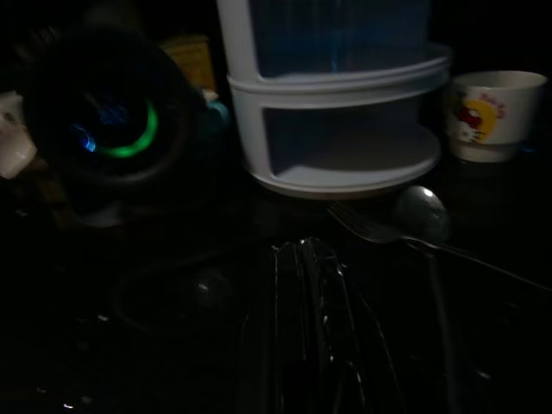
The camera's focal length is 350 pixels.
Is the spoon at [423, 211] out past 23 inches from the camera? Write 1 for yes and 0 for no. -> 0
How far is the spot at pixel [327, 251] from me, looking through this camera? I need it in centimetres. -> 9.6 centimetres.
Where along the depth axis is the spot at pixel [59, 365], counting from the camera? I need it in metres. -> 0.218 metres.
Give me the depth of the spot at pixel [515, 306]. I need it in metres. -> 0.217 metres.
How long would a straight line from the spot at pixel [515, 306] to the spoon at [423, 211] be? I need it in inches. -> 3.9 inches.
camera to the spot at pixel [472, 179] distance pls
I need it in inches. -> 13.9 inches.
